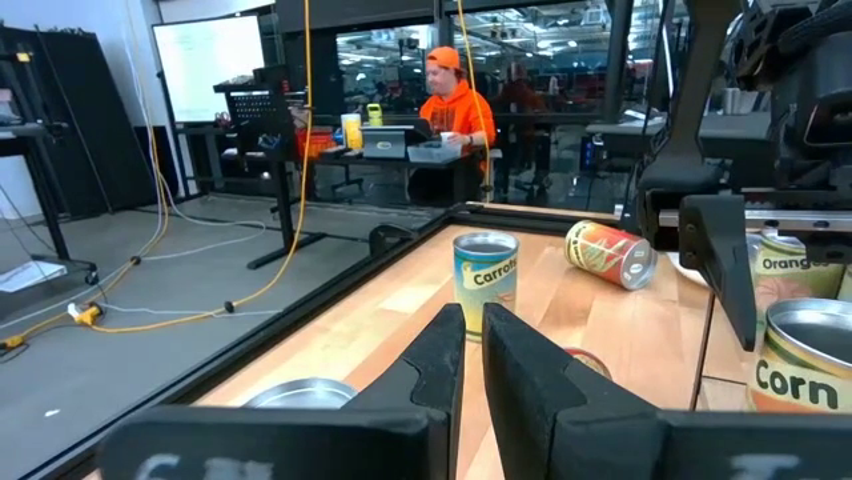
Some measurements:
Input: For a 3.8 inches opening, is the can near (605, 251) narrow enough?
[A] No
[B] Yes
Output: B
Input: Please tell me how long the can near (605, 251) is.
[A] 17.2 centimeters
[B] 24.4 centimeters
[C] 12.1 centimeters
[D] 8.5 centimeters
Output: C
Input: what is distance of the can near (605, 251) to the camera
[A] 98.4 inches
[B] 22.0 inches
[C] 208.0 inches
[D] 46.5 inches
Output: B
